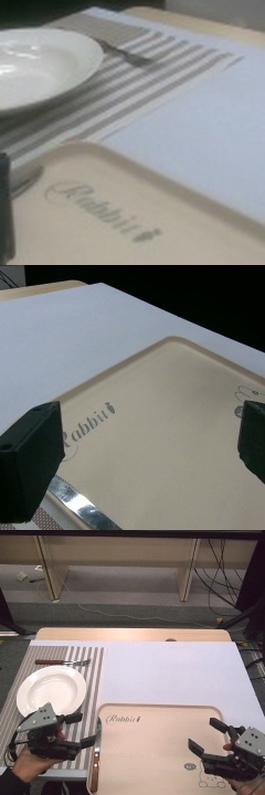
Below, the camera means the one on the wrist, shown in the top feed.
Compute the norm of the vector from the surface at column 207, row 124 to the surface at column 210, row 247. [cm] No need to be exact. 17 centimetres.
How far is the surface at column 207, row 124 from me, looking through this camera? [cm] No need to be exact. 46 centimetres.
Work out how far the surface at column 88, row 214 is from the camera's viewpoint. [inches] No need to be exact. 14 inches.
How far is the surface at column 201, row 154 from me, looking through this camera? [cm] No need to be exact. 42 centimetres.
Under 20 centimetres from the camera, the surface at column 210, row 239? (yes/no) No.
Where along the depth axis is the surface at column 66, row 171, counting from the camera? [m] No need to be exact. 0.40 metres.
